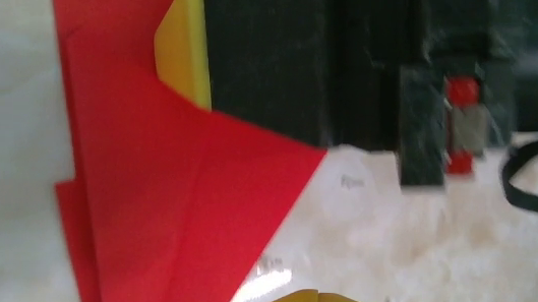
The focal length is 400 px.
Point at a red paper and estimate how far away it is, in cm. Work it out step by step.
Location: (190, 188)
Endpoints: (75, 162), (320, 151)
Apparent size = √((320 − 75)² + (162 − 151)²) = 245 px
Physical size ≈ 9.2 cm
Distance = focal length × physical size ÷ apparent size = 400 × 9.2 ÷ 245 = 15.0 cm
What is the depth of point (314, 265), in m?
0.178
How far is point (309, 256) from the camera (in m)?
0.176
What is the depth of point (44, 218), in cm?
11.8
